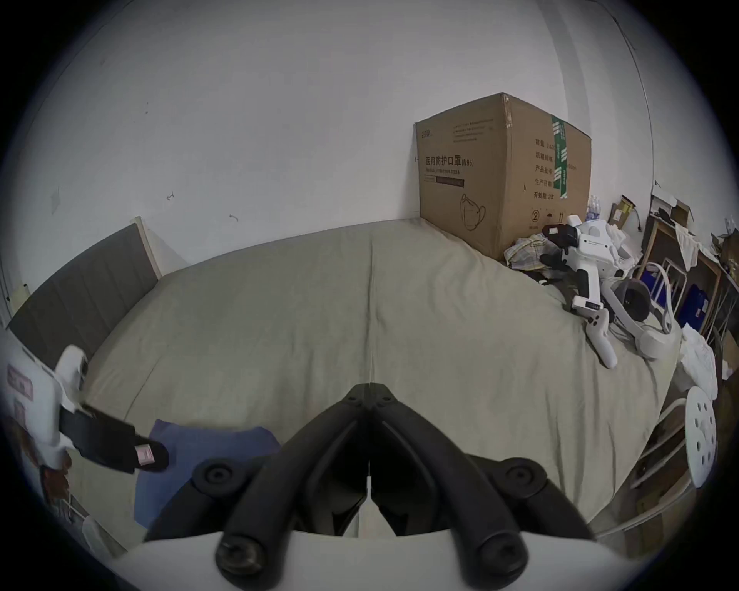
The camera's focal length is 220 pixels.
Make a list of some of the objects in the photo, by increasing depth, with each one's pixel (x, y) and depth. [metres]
1. brown cardboard box: [495, 170], 0.478 m
2. plaid cloth: [524, 255], 0.495 m

